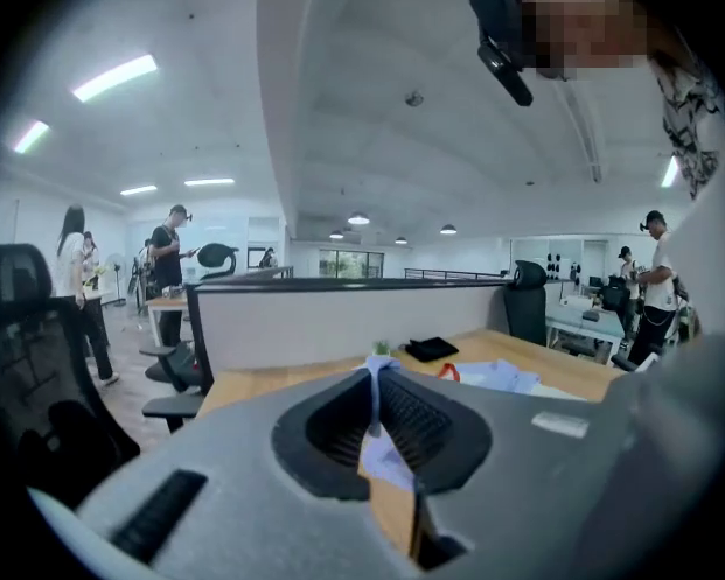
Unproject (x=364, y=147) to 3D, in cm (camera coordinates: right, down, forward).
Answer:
(2.5, -283.3, 292.4)

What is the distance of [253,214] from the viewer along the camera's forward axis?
401.2 cm

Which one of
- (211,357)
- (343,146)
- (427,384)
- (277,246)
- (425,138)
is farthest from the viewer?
(277,246)

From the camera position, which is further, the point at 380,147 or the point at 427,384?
the point at 380,147

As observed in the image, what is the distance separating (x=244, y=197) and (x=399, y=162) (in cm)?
397.0

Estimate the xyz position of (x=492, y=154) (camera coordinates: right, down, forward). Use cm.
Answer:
(261.6, -275.0, 250.9)

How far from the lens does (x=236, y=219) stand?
151.26 inches

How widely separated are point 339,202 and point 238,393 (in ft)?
19.155

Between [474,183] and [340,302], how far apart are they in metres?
5.173

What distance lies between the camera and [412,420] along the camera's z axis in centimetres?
7.4

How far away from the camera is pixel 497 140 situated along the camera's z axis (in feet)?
6.870

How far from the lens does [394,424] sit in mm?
88

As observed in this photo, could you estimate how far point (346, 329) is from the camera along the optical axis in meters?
0.569

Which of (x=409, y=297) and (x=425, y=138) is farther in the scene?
(x=425, y=138)

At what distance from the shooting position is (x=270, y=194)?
4050 mm

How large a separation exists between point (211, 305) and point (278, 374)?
0.900 feet

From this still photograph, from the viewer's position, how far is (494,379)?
0.396 metres

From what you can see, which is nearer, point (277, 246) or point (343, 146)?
point (343, 146)

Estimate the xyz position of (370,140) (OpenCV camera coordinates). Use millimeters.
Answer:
(132, -2827, 2721)

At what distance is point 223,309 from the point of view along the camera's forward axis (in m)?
0.430

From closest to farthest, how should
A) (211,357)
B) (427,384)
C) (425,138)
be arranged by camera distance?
(427,384), (211,357), (425,138)

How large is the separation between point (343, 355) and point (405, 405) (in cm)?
53.2

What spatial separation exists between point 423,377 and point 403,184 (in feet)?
17.011
